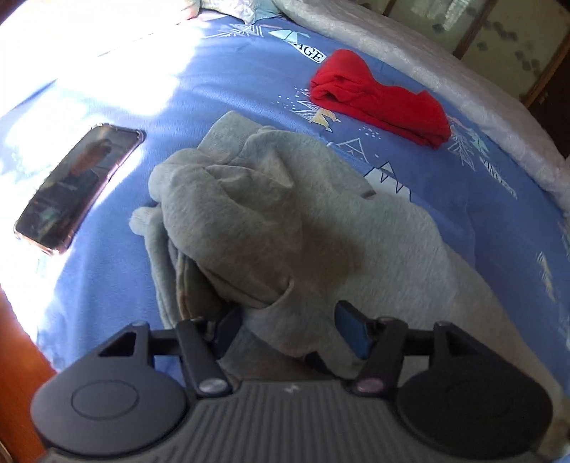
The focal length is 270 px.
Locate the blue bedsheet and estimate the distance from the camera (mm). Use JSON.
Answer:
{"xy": [200, 86], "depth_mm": 318}

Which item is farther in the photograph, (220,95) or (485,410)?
(220,95)

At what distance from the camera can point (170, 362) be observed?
5.92 inches

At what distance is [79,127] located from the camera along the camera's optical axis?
0.225m

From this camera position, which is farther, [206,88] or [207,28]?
[207,28]

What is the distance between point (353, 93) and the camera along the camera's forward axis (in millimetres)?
344

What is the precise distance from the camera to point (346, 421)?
47mm

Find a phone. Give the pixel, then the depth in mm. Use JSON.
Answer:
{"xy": [78, 185], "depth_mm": 187}

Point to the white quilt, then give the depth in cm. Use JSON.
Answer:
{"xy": [463, 86], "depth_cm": 63.8}

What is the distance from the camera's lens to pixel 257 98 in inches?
13.11

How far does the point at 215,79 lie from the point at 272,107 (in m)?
0.110

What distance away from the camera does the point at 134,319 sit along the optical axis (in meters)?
0.158

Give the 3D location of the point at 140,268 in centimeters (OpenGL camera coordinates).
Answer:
(-11.3, -1.7, -17.6)

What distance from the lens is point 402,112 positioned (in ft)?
1.235

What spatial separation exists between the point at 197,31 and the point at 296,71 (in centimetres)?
29.0

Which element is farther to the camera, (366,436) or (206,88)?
(206,88)

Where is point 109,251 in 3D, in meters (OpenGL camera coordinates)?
(-0.143, -0.004, -0.174)

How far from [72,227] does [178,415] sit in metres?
0.208

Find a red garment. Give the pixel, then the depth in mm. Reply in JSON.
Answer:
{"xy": [378, 103], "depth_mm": 361}

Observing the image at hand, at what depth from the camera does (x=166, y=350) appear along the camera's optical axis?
0.087 m

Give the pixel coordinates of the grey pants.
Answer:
(257,221)

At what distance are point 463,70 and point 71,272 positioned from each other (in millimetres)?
1444
